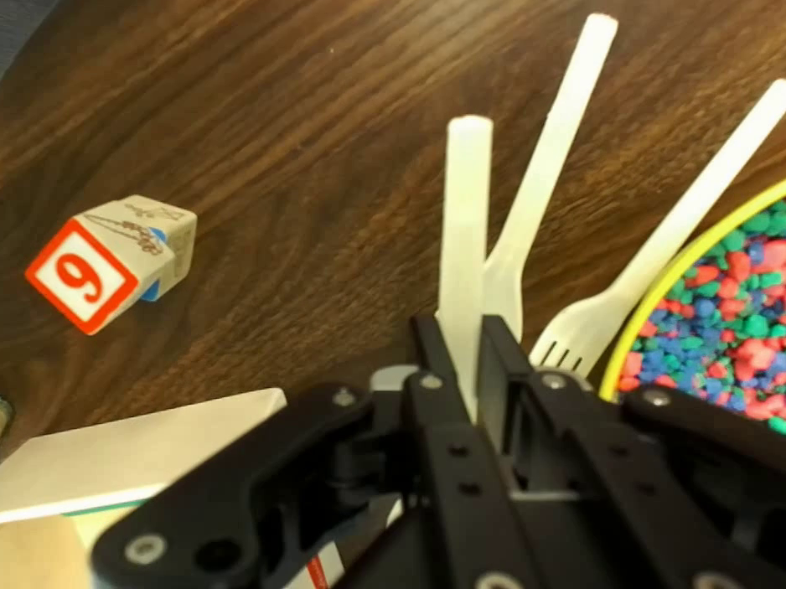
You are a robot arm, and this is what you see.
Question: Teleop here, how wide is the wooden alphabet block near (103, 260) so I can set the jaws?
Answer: About 41mm.

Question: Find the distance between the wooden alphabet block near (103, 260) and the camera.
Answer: It's roughly 198mm from the lens.

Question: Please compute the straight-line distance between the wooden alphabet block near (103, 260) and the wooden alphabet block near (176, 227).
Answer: That's roughly 43mm.

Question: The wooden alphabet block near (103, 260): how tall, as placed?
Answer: It's 60mm tall.

